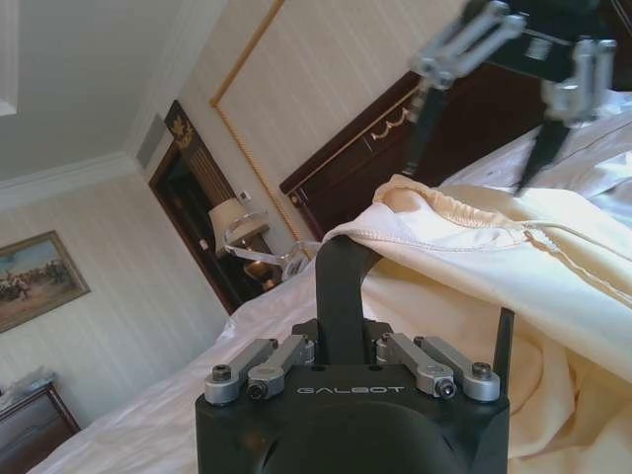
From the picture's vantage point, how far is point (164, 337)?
353.9cm

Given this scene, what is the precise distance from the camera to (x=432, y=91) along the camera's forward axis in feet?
0.820

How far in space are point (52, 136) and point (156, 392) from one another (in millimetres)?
2631

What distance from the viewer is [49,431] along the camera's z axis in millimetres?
2482

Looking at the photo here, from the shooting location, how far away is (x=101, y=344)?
323.0 centimetres

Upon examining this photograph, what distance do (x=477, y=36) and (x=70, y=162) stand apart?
4.085 m

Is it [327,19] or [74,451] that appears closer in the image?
[74,451]

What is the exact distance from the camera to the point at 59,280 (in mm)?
3207

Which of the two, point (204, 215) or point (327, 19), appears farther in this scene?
point (204, 215)

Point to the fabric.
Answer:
(553, 257)

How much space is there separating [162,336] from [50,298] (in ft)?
3.089

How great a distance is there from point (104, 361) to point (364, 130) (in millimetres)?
2809

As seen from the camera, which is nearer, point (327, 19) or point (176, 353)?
point (327, 19)

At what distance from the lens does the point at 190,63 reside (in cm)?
279.1

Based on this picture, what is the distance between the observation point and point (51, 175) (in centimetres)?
343.9

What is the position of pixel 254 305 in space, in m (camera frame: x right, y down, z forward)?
(-0.273, 0.275, 1.663)

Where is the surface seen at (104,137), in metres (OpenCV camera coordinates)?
(-1.919, -0.929, 3.464)

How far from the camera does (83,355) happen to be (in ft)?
10.260
